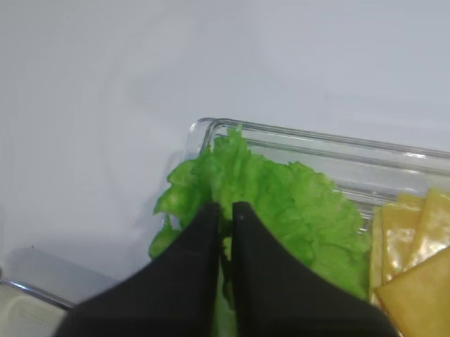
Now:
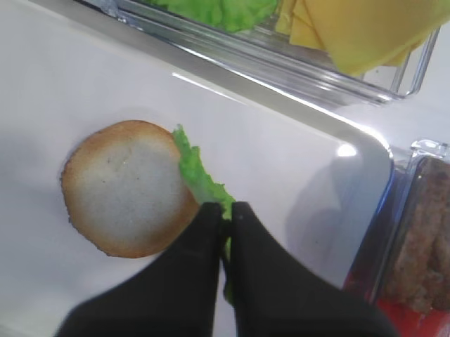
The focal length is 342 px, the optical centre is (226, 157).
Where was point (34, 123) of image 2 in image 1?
out of view
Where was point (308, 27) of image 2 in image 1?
out of view
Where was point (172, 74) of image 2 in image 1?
out of view
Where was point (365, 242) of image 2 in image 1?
out of view
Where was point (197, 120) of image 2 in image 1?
out of view
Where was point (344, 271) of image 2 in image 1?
out of view
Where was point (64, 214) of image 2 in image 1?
out of view
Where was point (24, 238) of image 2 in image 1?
out of view
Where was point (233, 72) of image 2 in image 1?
out of view
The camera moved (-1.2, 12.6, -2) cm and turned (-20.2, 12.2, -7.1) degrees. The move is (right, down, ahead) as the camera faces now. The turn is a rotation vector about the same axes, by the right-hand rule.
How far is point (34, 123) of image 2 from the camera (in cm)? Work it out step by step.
Match in image 1: out of view, so can't triangulate
Depth by eye ≈ 25.4 cm
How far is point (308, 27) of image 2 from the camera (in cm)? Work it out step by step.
Match in image 1: out of view, so can't triangulate
Depth by eye ≈ 22.7 cm
